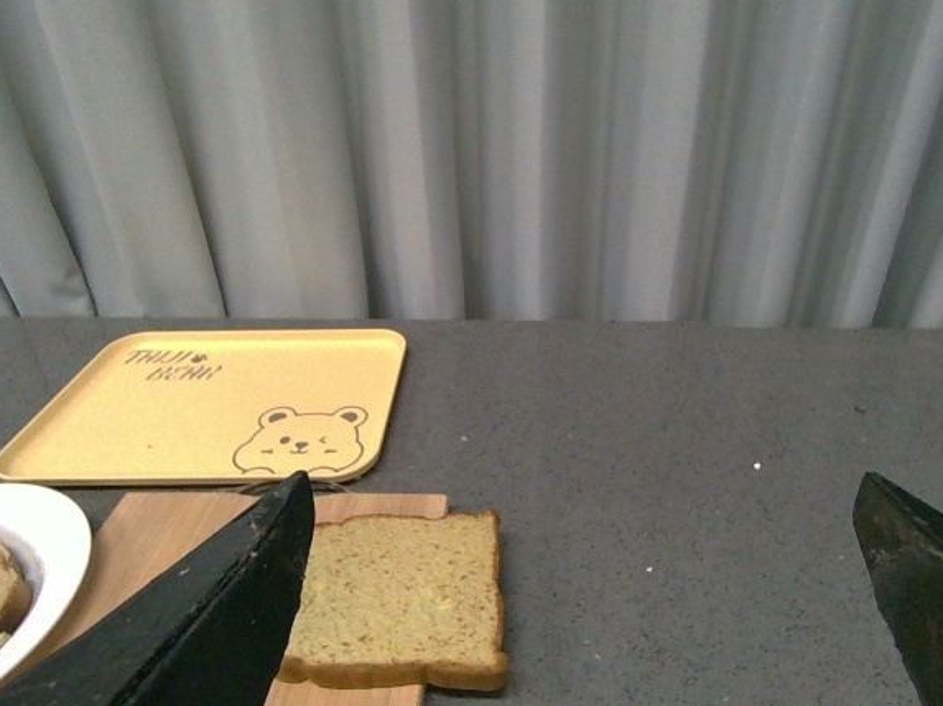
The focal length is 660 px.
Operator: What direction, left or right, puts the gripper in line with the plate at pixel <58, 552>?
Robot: left
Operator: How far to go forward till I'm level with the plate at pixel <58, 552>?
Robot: 21.1 cm
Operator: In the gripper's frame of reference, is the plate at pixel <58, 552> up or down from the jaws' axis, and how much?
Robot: down: 25.0 cm
